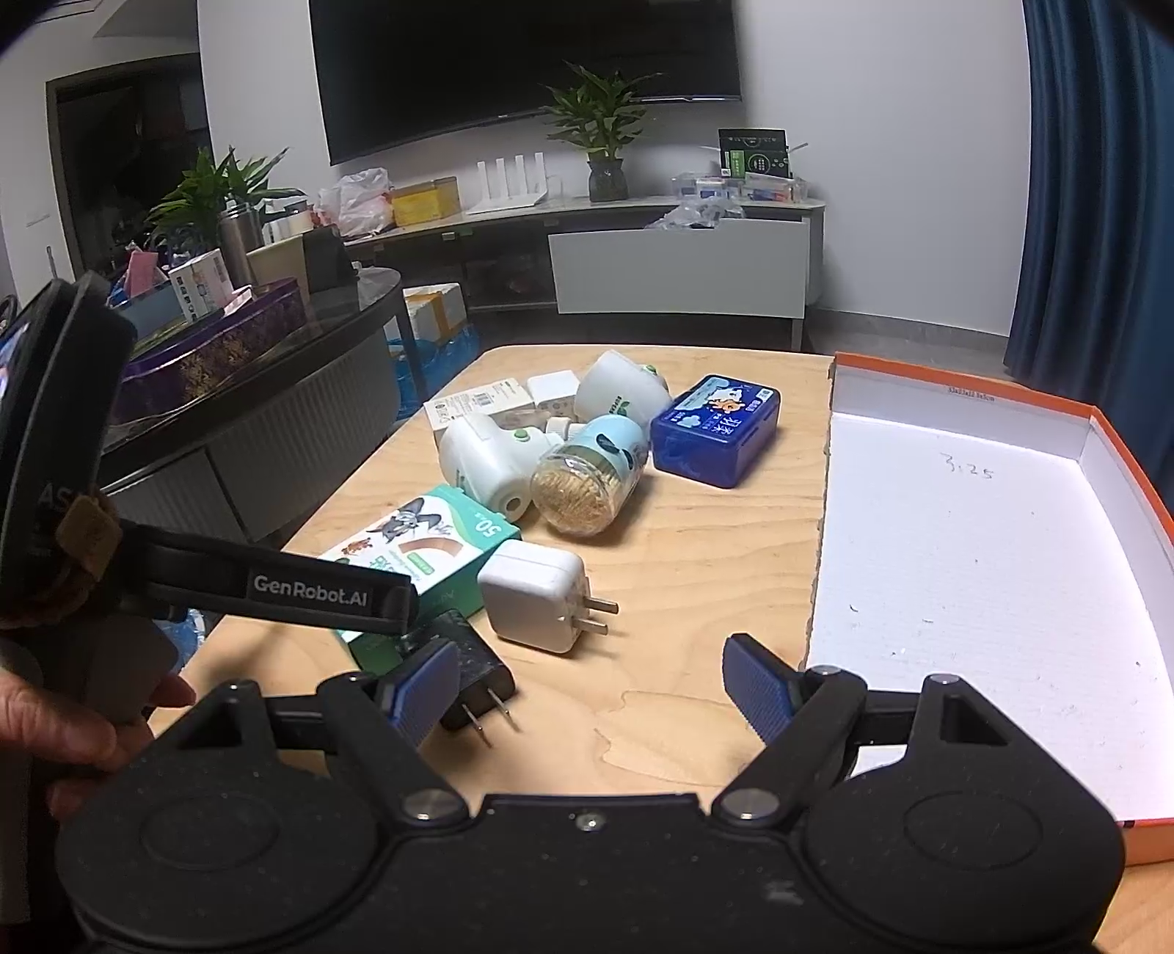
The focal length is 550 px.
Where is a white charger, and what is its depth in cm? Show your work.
Pixel: (536, 591)
Opposite edges: (477, 580), (599, 611)
Size in the image = sqrt((599 - 477)**2 + (611 - 580)**2) = 126 px
Physical size ~ 5.3 cm
Depth = focal length * physical size / size in the image = 550 * 5.3 / 126 = 23.1 cm
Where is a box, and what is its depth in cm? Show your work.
Pixel: (507, 402)
Opposite edges: (430, 424), (531, 399)
Size in the image = sqrt((531 - 430)**2 + (424 - 399)**2) = 104 px
Physical size ~ 7.4 cm
Depth = focal length * physical size / size in the image = 550 * 7.4 / 104 = 39.1 cm
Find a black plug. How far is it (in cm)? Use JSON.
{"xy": [486, 680], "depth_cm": 20.5}
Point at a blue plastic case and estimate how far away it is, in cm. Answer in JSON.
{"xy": [711, 435], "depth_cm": 30.7}
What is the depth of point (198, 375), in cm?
40.1
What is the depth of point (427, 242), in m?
1.34
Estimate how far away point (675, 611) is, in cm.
24.8
